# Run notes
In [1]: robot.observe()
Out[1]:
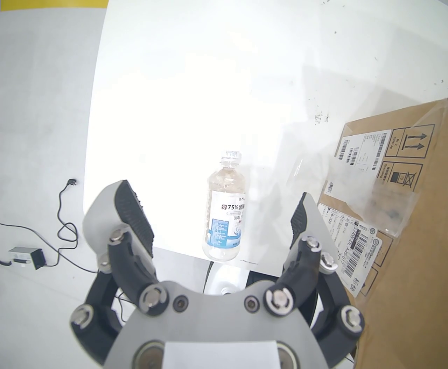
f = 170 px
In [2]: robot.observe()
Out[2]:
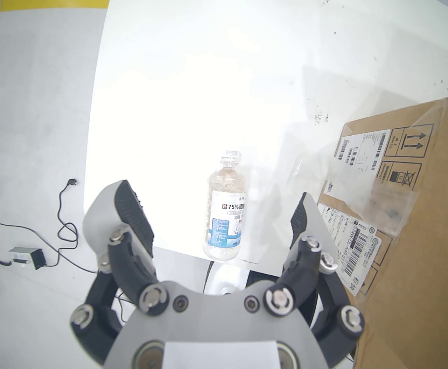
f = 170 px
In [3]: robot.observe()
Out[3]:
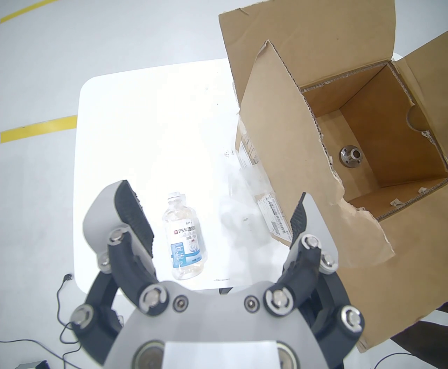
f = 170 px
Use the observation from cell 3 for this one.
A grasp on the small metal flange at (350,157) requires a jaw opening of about 5.9 cm.
